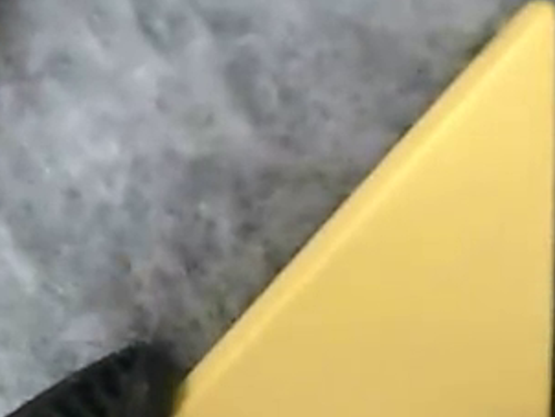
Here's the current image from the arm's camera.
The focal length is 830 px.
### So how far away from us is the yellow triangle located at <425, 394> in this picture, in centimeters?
10.9 centimeters

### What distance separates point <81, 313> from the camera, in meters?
0.112 meters

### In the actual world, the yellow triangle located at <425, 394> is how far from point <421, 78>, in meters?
0.041 meters

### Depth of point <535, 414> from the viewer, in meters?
0.110 meters

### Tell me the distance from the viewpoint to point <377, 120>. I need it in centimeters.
10.4 centimeters

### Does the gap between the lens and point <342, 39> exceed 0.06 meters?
Yes

